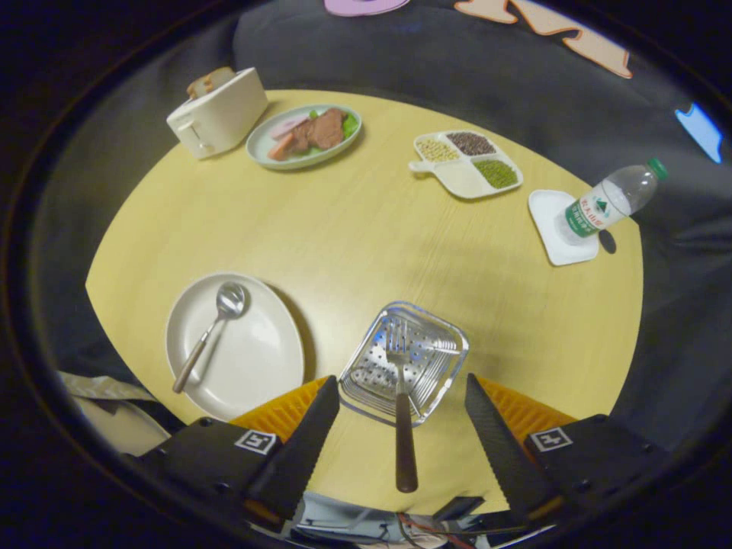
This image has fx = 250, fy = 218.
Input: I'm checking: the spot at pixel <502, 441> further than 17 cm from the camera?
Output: No.
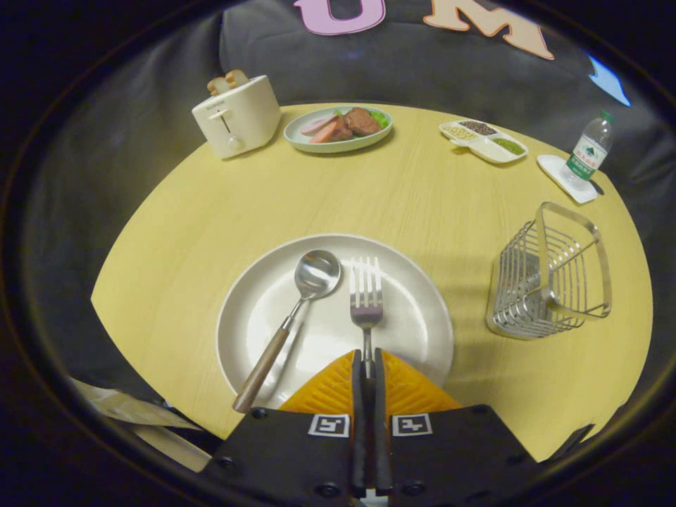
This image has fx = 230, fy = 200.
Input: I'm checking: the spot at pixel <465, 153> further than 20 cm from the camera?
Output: Yes.
